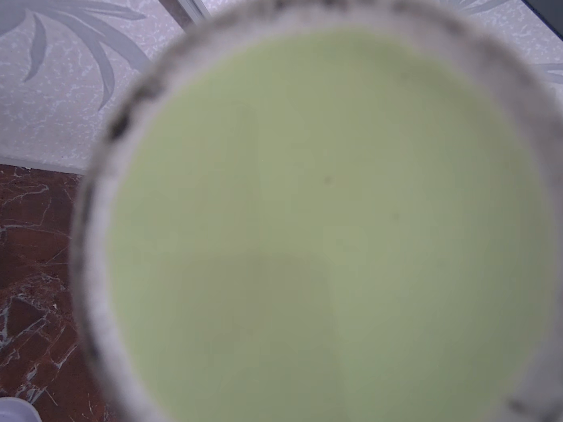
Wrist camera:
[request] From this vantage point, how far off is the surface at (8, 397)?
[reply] approx. 25.6 cm
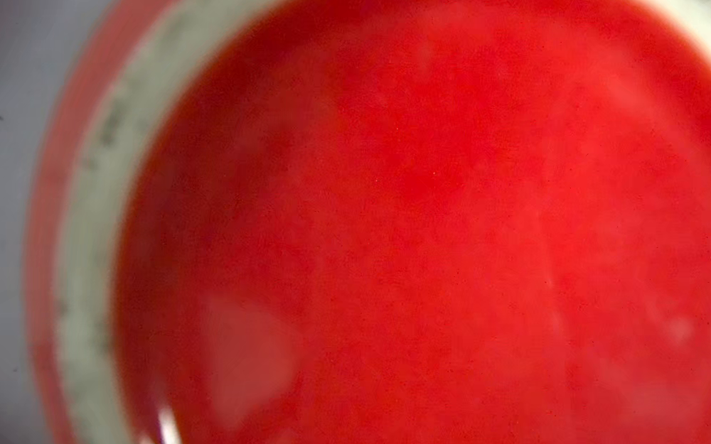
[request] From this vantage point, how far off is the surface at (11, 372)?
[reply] approx. 14.9 cm
